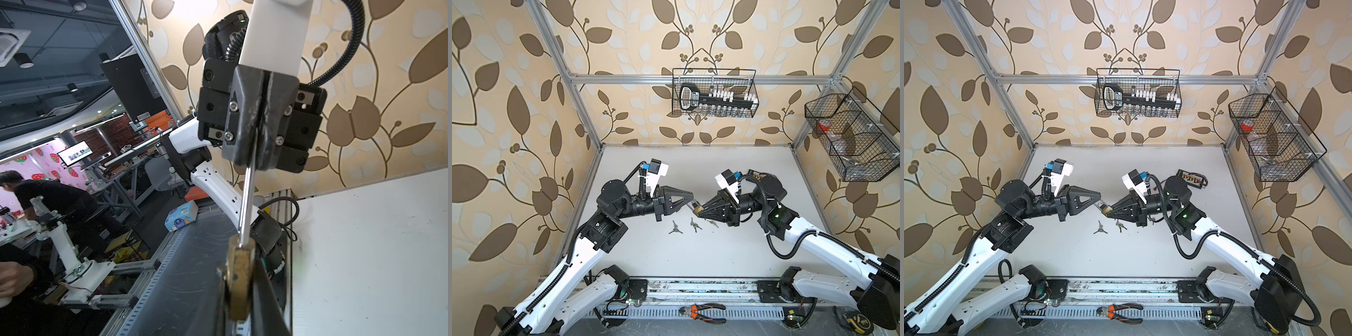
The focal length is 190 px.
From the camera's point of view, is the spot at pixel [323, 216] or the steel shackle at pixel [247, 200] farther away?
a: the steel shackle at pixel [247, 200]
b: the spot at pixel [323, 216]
b
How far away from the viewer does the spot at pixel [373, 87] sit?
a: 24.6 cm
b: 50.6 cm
b
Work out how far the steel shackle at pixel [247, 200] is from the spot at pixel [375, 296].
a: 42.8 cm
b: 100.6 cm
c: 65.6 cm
a
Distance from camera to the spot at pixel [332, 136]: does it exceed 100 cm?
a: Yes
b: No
b
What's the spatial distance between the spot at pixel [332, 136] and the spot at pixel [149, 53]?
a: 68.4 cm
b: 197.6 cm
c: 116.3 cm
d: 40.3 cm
a
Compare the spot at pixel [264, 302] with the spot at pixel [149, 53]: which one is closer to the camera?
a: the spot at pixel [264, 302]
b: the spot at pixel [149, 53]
a
